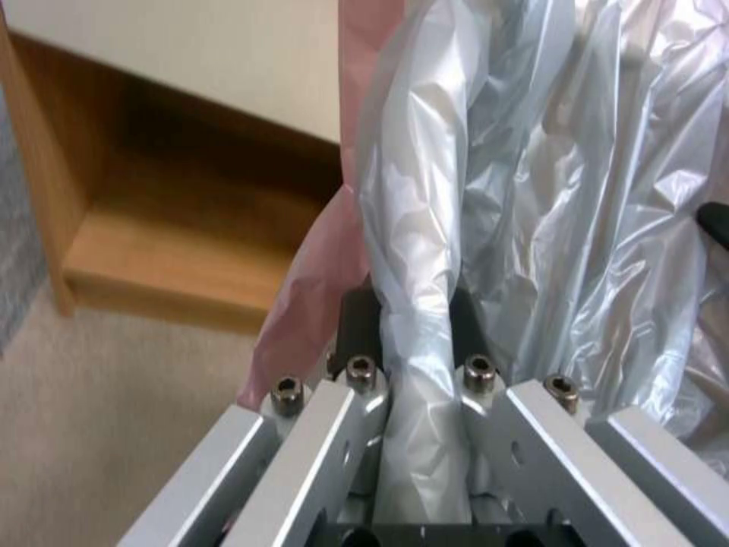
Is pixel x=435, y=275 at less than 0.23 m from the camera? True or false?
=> true
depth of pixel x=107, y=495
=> roughly 0.381 m
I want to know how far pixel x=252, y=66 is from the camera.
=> roughly 0.307 m
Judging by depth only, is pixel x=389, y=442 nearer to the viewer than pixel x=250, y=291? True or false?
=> true
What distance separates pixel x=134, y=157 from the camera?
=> roughly 0.541 m
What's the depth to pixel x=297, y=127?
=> roughly 0.345 m
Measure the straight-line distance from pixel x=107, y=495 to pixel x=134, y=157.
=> roughly 0.347 m
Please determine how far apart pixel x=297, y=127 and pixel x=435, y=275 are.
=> roughly 0.273 m
